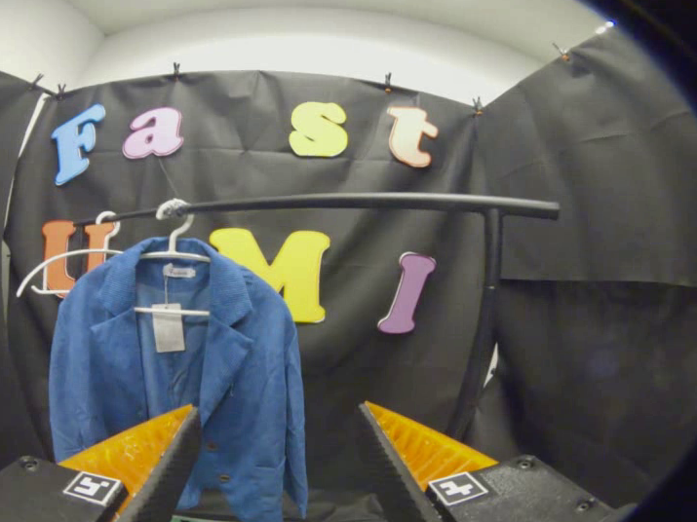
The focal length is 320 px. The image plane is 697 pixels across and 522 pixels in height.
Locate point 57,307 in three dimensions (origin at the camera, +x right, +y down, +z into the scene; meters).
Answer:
(-0.988, 0.159, 0.708)

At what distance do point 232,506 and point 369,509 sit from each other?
931 mm

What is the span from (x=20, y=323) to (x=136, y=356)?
901 millimetres

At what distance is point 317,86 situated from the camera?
979 mm

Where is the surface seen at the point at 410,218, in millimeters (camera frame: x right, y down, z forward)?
(206, -156, 994)

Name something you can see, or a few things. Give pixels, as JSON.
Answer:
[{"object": "white hanger", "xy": [172, 252]}]

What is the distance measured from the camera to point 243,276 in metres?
0.450

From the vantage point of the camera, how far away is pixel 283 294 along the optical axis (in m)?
0.889

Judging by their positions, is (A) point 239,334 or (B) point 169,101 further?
(B) point 169,101

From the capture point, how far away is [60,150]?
2.366 ft

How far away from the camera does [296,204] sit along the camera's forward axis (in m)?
0.353

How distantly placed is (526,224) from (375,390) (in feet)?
2.563

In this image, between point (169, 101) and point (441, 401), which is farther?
point (441, 401)

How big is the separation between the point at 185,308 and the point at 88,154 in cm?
89.5

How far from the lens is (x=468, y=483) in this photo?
0.066 meters

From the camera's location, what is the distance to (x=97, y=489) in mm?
41

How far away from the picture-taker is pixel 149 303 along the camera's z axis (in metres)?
0.423

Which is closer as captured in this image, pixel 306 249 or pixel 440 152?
pixel 306 249
